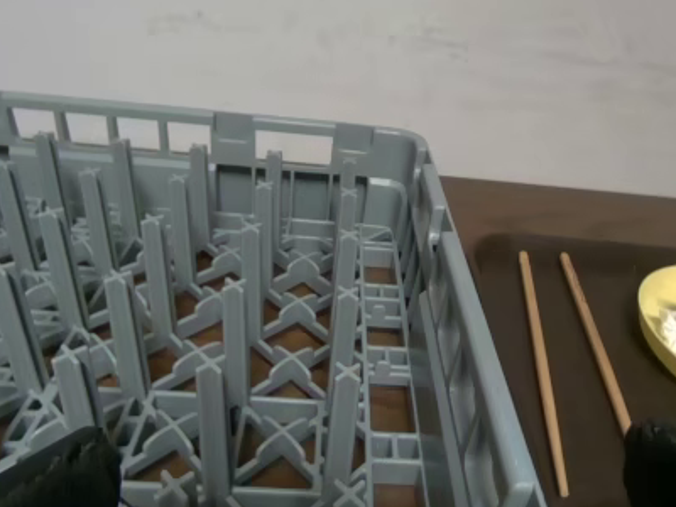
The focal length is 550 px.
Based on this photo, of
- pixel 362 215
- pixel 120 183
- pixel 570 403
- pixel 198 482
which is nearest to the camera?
pixel 198 482

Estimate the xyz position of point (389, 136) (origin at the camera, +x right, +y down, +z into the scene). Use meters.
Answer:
(0.041, -0.091, 0.428)

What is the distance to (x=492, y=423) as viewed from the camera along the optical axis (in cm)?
19.0

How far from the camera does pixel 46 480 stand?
0.08 metres

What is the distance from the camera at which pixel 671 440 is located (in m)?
0.08

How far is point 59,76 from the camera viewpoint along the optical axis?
57.4 cm

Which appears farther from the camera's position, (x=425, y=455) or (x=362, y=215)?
(x=362, y=215)

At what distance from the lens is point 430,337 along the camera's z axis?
0.939ft

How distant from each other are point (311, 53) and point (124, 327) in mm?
370

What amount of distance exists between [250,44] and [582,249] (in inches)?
14.53

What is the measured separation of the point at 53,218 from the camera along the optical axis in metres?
0.30

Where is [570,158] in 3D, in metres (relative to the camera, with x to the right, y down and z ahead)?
(0.253, -0.104, 0.584)

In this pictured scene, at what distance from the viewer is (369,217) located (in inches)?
18.39

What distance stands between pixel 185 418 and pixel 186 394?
2.0 centimetres

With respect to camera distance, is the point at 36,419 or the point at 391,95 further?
the point at 391,95

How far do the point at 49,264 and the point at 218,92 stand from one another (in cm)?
30.7

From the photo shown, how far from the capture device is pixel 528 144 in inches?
22.78

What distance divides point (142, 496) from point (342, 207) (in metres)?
0.27

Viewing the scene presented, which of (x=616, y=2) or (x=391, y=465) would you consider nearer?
(x=391, y=465)

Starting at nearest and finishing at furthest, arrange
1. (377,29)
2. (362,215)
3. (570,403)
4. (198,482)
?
1. (198,482)
2. (570,403)
3. (362,215)
4. (377,29)

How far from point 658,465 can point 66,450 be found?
87mm

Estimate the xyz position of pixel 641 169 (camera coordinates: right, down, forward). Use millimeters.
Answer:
(334, -92, 585)

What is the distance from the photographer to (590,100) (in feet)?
1.80
